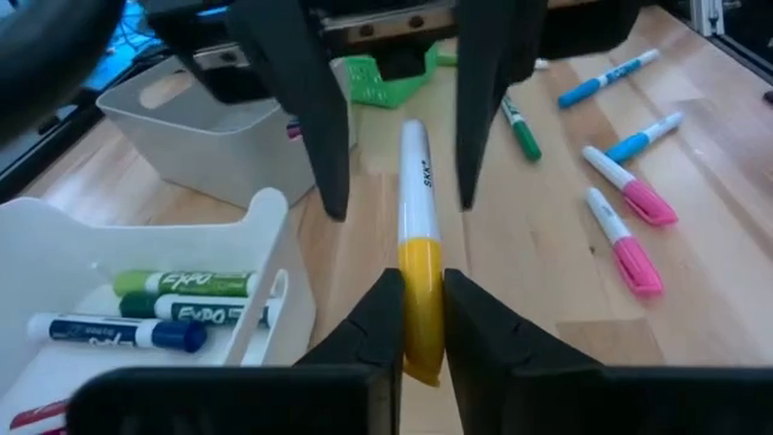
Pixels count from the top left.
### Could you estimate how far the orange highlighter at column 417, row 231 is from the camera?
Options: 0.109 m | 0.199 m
0.109 m

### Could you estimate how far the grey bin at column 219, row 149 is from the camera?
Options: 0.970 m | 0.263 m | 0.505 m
0.263 m

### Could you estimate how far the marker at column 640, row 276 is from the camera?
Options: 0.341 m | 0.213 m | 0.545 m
0.213 m

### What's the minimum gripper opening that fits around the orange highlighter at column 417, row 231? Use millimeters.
11 mm

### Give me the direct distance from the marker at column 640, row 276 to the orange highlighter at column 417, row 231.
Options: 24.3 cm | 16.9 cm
16.9 cm

